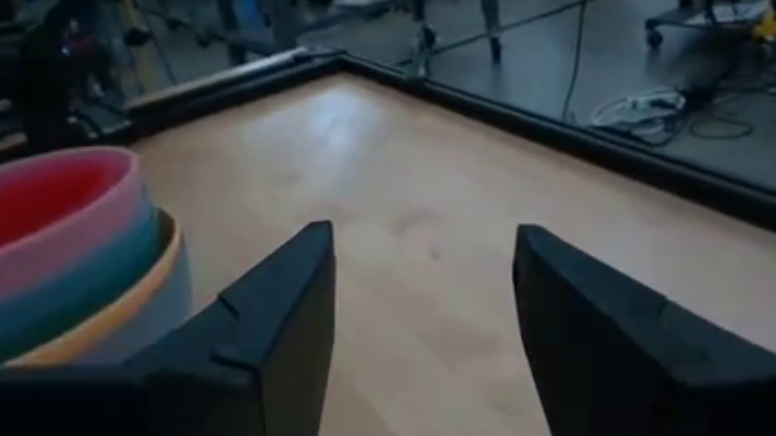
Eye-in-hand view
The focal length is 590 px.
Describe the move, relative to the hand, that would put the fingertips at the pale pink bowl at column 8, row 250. 15.9 cm left, 7.1 cm down and 12.1 cm forward in the gripper frame.
